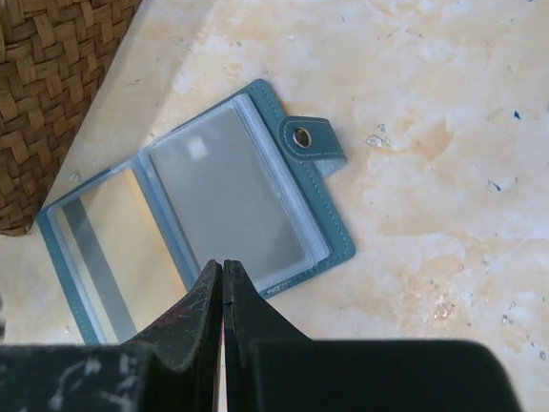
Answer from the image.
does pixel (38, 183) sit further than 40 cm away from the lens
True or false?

False.

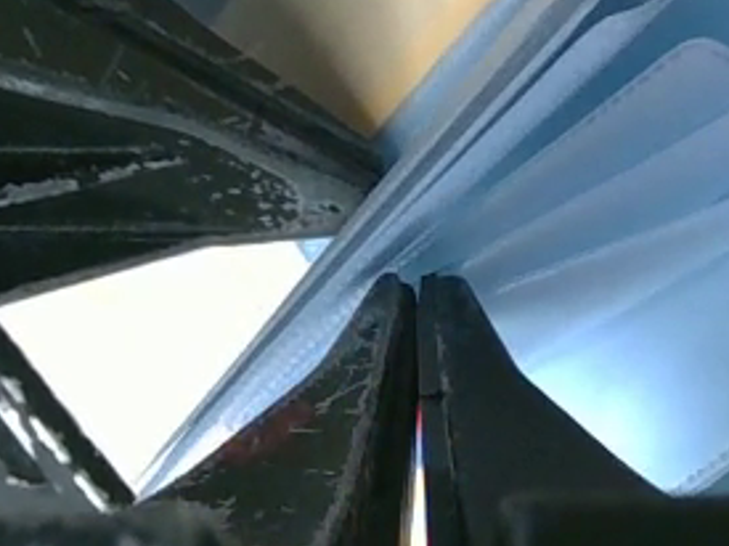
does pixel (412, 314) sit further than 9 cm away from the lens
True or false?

True.

